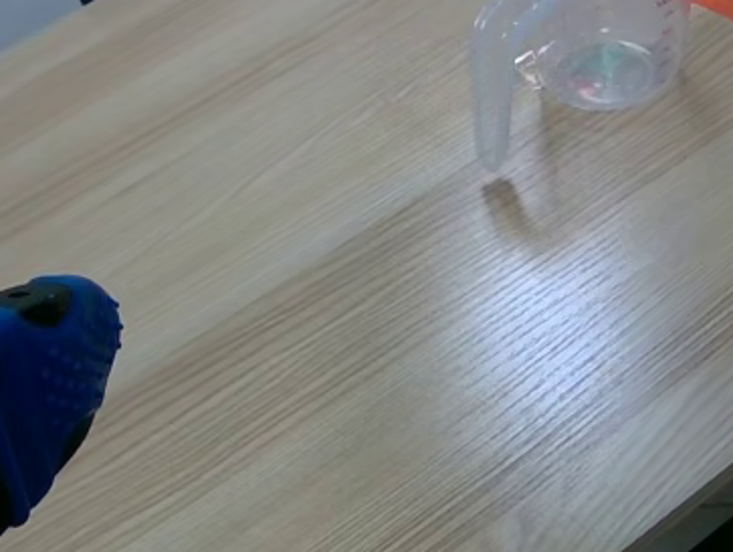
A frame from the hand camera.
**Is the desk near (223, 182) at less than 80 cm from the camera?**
yes

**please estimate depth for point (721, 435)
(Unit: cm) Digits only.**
29.4

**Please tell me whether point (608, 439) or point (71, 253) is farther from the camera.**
point (71, 253)

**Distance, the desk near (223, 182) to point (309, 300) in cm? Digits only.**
11.2

